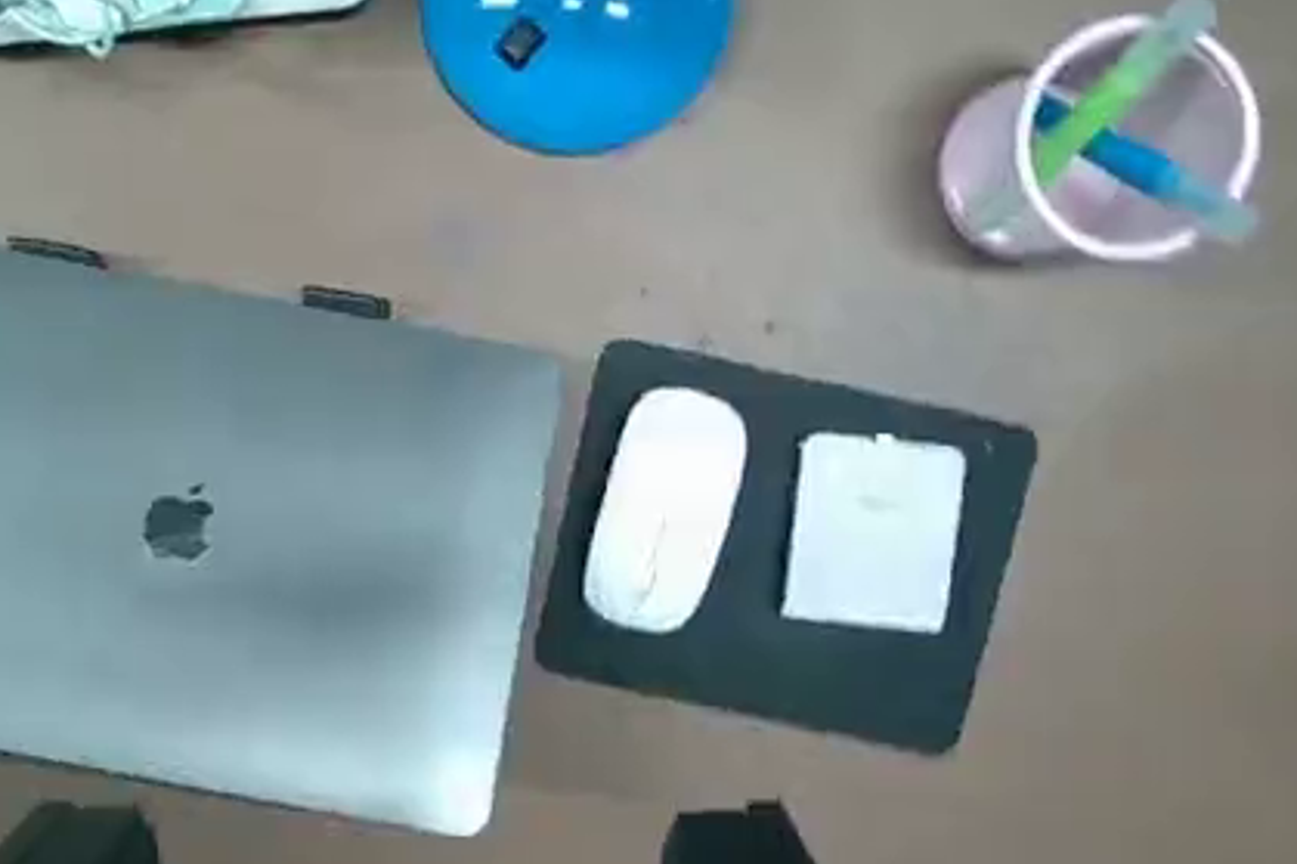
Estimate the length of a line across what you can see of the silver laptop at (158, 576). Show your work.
Real size ≈ 20.9 cm
Edges: (122, 771), (212, 290)
Size in pixels = √((212 − 122)² + (771 − 290)²) = 489 px
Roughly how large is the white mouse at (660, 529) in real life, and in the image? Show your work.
Real size ≈ 11.2 cm
Edges: (634, 626), (698, 390)
Size in pixels = √((698 − 634)² + (626 − 390)²) = 245 px
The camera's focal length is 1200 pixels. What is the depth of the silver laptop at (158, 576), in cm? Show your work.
Depth = focal length × real size / size in pixels = 1200 × 20.9 / 489 = 51.3 cm
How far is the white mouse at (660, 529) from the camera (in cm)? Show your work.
Depth = focal length × real size / size in pixels = 1200 × 11.2 / 245 = 54.9 cm
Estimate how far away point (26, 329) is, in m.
0.526
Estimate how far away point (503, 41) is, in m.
0.511
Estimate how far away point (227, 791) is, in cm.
49.3
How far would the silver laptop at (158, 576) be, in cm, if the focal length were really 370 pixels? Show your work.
Depth = focal length × real size / size in pixels = 370 × 20.9 / 489 = 15.8 cm
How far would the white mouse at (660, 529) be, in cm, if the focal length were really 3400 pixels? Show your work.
Depth = focal length × real size / size in pixels = 3400 × 11.2 / 245 = 155.4 cm
